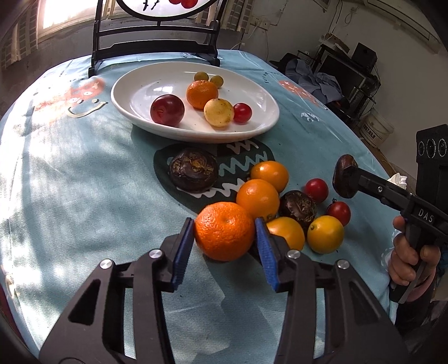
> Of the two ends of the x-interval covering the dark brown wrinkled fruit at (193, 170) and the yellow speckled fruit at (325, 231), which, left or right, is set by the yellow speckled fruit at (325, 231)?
right
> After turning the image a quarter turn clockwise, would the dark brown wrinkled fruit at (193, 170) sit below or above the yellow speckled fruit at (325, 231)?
above
